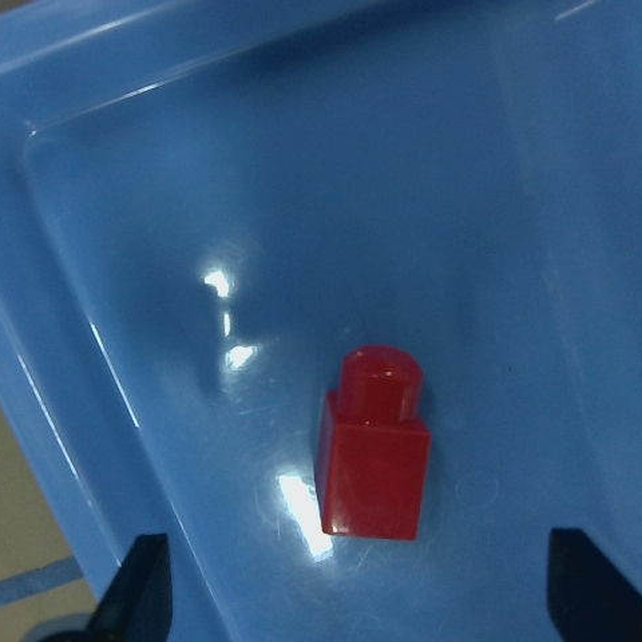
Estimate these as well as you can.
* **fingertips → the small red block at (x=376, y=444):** 3 cm
